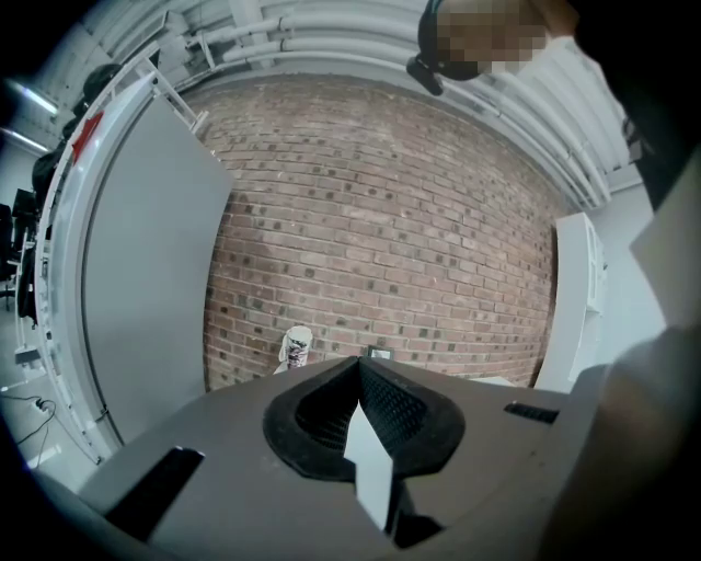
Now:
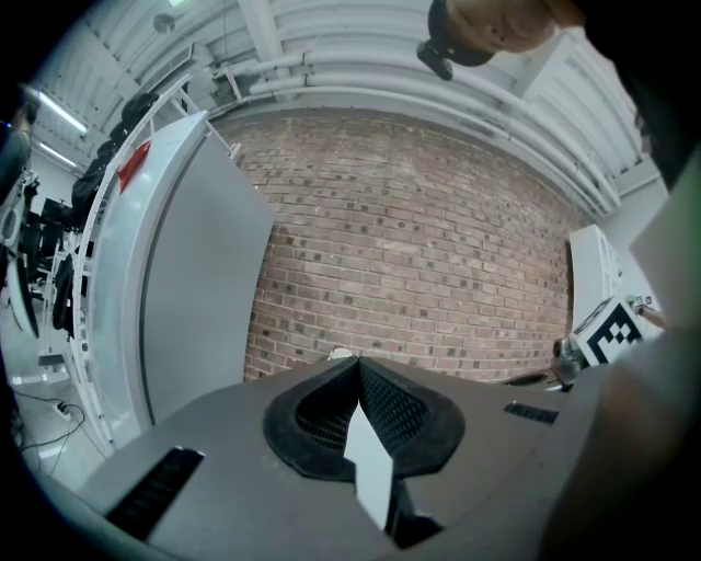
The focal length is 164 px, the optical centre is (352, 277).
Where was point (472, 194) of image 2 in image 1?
[454, 165]
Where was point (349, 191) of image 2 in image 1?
[317, 155]
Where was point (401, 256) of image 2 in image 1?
[370, 226]
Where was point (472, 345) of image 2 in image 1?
[447, 326]
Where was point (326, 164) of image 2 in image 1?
[294, 128]
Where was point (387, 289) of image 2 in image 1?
[353, 262]
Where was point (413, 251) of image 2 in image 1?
[384, 221]
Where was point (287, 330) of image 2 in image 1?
[245, 306]
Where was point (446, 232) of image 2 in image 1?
[422, 203]
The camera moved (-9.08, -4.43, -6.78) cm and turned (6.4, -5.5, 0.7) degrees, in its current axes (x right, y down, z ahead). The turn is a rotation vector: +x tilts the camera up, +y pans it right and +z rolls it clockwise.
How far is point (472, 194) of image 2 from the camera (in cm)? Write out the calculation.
In image 1: (454, 165)
Lens distortion: too large to triangulate
Depth by eye: about 79.1 cm
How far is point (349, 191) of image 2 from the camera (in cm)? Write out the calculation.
In image 1: (317, 155)
Lens distortion: too large to triangulate
Depth by eye: about 80.3 cm
